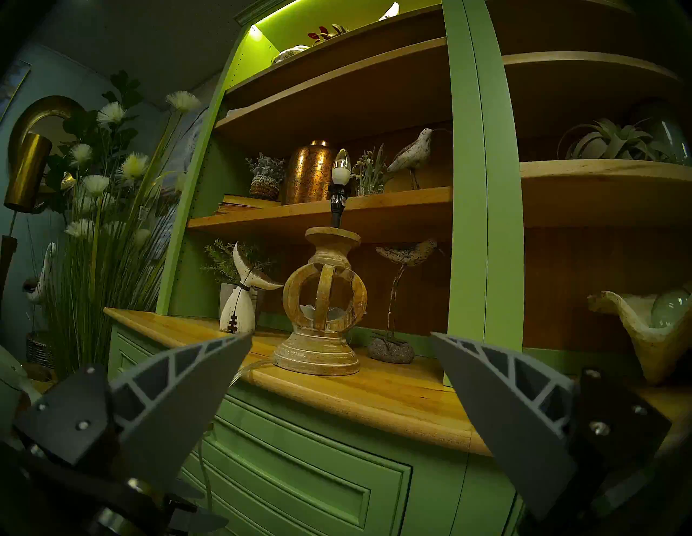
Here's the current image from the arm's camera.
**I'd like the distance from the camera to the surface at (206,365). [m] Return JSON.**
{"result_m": 0.079}

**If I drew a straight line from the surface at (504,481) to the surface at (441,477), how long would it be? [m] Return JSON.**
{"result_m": 0.061}

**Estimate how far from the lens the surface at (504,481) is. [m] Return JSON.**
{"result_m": 0.196}

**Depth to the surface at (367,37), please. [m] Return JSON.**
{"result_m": 0.647}

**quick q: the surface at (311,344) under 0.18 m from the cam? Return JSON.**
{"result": false}

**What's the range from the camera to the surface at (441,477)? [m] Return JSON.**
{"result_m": 0.224}

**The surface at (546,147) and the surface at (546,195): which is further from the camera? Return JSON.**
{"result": "surface at (546,147)"}

